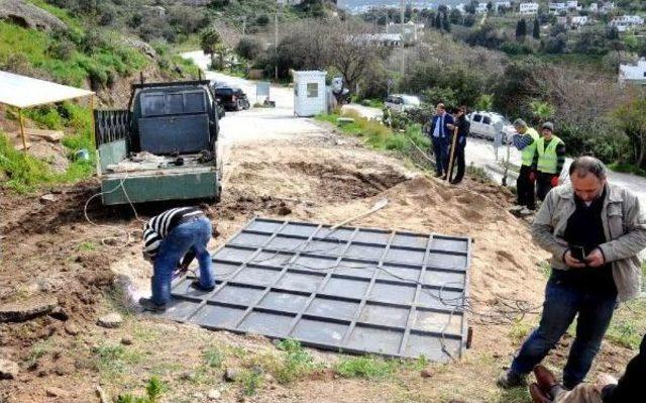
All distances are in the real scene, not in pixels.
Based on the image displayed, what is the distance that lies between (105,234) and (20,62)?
916 cm

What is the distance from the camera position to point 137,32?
1713 inches

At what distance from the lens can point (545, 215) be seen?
155 inches

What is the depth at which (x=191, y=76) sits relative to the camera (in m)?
32.3

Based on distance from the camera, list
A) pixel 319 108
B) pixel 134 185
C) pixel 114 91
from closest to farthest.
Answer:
pixel 134 185, pixel 114 91, pixel 319 108

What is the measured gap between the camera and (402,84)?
4147cm

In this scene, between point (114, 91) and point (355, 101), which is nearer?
point (114, 91)

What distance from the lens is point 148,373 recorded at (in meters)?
4.23

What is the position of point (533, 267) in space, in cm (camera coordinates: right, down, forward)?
(272, 85, 774)

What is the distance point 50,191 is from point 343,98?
24.9m

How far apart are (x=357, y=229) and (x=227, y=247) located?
1.76 m

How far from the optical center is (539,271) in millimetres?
7660

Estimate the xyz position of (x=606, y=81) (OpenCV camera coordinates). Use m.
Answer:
(15.97, -6.78, 33.75)

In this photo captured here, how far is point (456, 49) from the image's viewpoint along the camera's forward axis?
5141 centimetres

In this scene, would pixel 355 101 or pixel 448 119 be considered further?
pixel 355 101

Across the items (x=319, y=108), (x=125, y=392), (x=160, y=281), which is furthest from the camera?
(x=319, y=108)

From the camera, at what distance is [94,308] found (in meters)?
5.34

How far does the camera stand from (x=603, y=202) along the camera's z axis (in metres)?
3.69

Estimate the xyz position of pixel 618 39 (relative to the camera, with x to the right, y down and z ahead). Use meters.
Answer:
(33.96, -18.58, 68.81)

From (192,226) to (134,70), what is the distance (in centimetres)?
1860

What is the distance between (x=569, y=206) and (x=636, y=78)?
158 ft

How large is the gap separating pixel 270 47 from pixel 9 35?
124 feet

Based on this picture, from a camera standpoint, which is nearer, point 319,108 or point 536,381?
point 536,381
